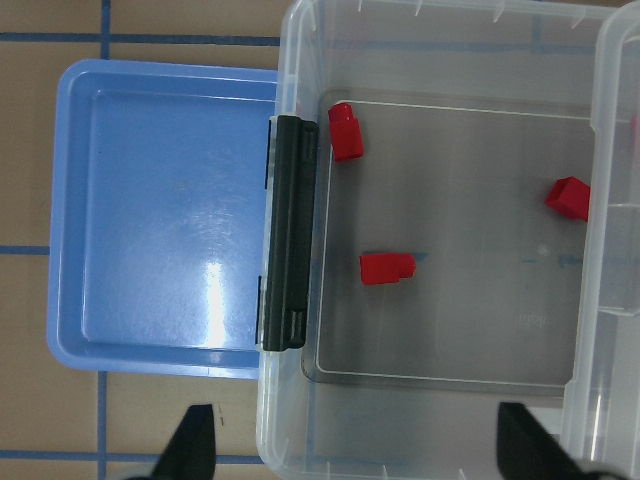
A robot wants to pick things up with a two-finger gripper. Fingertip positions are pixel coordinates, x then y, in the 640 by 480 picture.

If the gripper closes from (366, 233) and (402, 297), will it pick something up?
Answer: Yes

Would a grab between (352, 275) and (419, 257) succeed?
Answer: Yes

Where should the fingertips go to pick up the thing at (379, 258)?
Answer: [[384, 243], [386, 290]]

